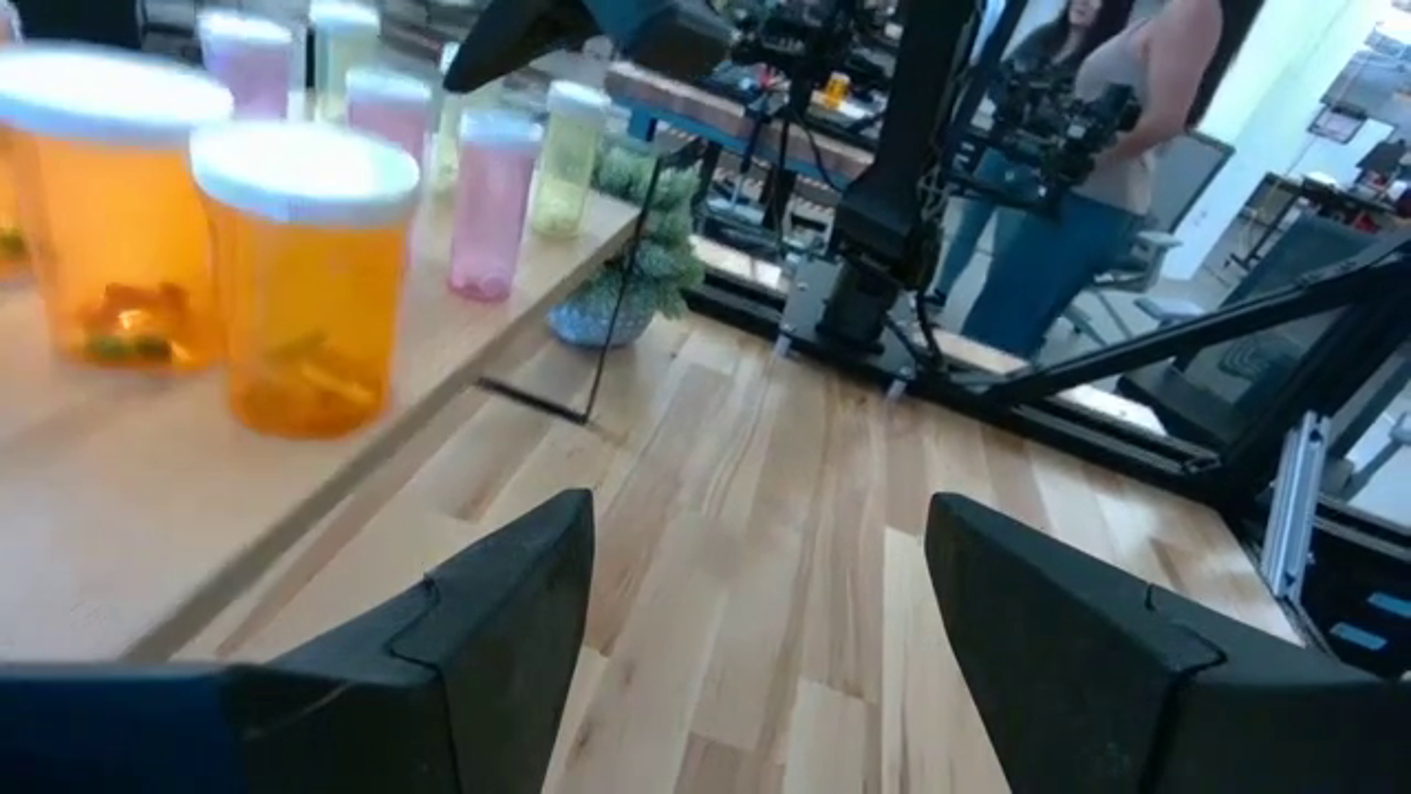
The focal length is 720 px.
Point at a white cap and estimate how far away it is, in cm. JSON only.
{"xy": [311, 175], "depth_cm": 15.0}
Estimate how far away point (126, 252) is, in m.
0.164
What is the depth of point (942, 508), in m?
0.103
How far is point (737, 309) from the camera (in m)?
0.655
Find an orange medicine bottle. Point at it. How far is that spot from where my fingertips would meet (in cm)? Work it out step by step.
Where the fingertips would meet: pixel (776, 528), depth ≈ 11.0 cm
Orange medicine bottle: pixel (104, 106), depth ≈ 14.8 cm
Forward = object depth - fingertip depth = 14.8 - 11.0 = 3.8 cm
Right of the fingertips ≈ -13.7 cm
Down from the fingertips ≈ -8.1 cm
Straight-line distance = √(forward² + right² + down²) = √(3.8² + (-13.7)² + (-8.1)²) = 16.4 cm
